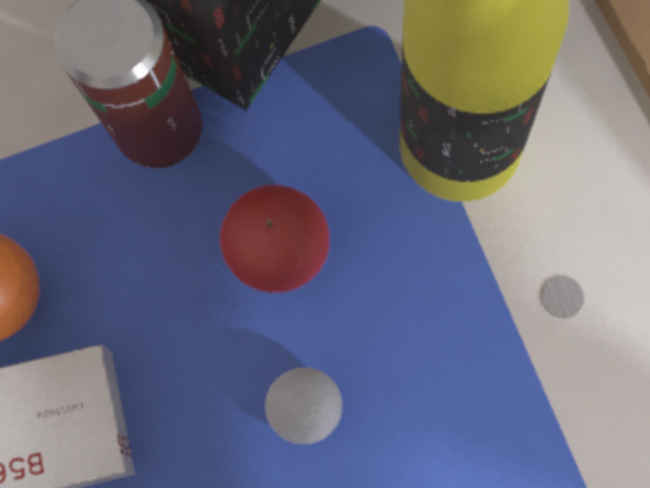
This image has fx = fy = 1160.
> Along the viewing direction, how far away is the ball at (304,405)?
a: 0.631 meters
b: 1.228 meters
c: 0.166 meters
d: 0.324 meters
a
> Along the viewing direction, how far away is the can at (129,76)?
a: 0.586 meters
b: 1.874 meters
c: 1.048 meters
a
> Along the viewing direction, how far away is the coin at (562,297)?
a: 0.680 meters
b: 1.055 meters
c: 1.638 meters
a
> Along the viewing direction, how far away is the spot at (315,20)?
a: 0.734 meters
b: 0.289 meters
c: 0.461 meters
a
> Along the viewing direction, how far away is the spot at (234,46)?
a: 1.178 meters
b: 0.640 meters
b
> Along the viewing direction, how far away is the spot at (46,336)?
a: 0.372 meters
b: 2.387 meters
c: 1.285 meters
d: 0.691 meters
d
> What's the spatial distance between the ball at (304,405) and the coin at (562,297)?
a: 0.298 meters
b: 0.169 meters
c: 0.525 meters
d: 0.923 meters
b
